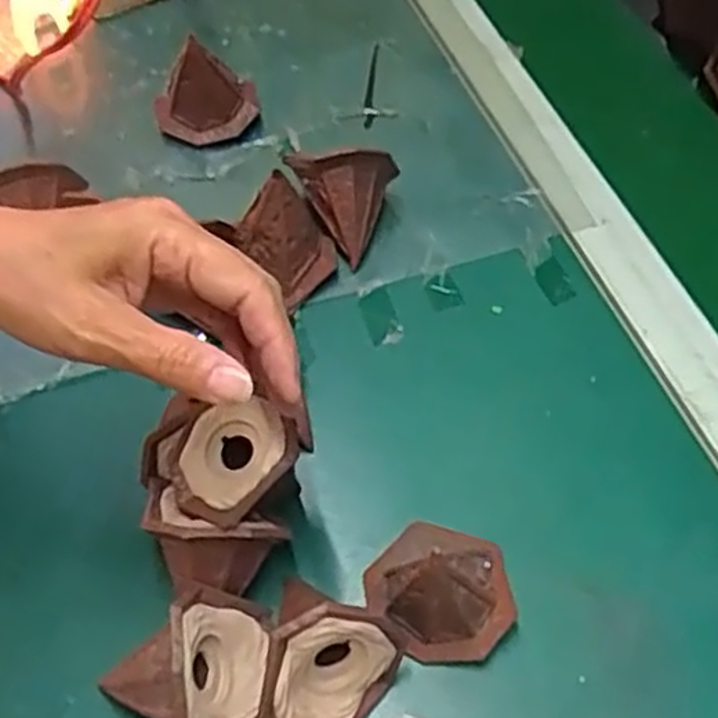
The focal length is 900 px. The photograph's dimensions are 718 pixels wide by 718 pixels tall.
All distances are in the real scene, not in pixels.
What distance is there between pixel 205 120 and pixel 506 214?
202 millimetres

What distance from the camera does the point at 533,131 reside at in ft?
1.94

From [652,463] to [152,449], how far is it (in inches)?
9.68

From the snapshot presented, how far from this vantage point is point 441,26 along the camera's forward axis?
0.67 metres

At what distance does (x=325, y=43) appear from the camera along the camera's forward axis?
652 millimetres

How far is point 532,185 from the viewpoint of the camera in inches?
22.09

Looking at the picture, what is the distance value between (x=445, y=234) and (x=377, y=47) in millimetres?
180

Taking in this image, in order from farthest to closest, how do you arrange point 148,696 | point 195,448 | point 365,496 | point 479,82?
point 479,82
point 365,496
point 195,448
point 148,696

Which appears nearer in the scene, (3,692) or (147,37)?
(3,692)

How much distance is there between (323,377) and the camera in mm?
484

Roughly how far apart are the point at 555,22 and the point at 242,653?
2.122ft

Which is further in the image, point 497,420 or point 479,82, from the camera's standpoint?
point 479,82

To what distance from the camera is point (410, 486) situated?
0.45 metres

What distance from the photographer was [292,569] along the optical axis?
1.391ft

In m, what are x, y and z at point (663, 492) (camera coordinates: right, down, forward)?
(0.150, 0.066, 0.442)

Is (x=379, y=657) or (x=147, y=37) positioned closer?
(x=379, y=657)

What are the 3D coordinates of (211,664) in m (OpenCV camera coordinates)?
(-0.062, 0.130, 0.381)

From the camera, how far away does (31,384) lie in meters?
0.49

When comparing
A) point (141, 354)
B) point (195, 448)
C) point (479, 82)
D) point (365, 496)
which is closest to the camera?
point (141, 354)

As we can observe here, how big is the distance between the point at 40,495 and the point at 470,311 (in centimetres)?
25.0

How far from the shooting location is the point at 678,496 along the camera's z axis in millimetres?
441

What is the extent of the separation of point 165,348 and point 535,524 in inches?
8.31

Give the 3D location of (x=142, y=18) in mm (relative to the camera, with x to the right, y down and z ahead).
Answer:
(-162, -256, 683)
